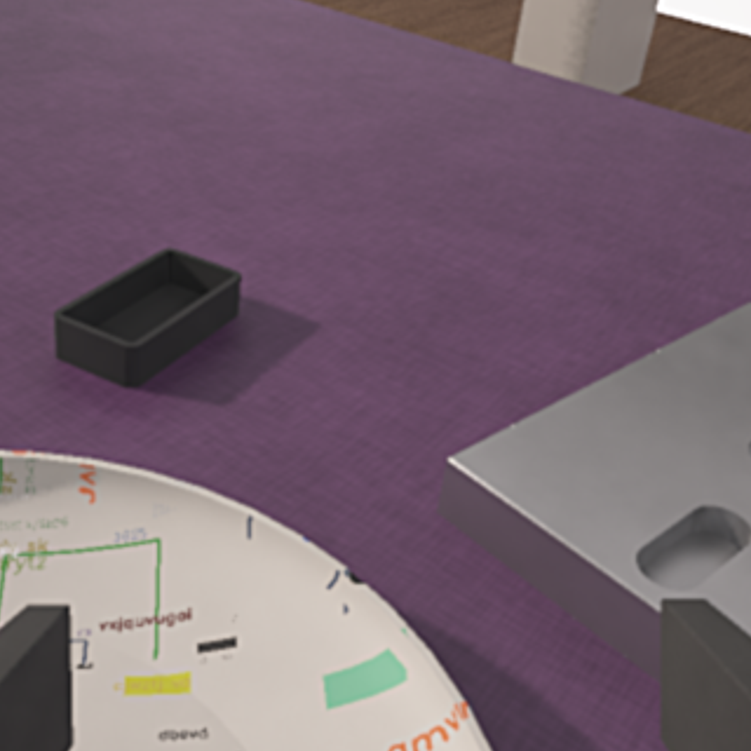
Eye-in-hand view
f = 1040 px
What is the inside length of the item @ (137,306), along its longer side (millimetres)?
73

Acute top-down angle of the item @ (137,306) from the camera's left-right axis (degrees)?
63

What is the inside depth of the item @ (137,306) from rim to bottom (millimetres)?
17

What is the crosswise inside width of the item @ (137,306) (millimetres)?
36

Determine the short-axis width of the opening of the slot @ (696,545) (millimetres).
20

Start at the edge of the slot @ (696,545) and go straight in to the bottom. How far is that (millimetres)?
11

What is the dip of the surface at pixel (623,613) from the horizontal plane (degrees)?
90

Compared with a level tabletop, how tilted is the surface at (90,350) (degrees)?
90

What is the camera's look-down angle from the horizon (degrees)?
33

